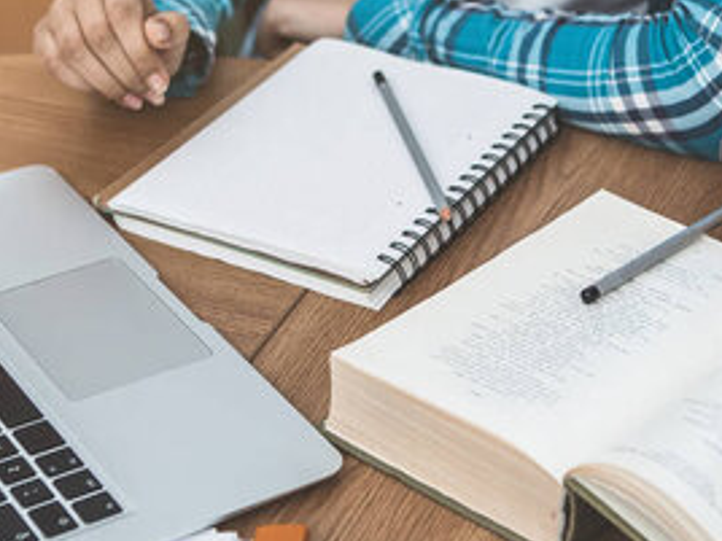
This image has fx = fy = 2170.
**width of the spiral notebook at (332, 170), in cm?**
Just about 14.8 centimetres.

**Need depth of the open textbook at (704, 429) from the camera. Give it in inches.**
About 37.9 inches from the camera.

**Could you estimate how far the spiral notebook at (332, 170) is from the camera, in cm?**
The camera is 121.3 centimetres from the spiral notebook at (332, 170).

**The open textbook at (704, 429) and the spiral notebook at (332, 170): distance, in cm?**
Straight line: 33.0 centimetres.

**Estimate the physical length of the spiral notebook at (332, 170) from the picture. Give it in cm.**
It's about 25.8 centimetres long.

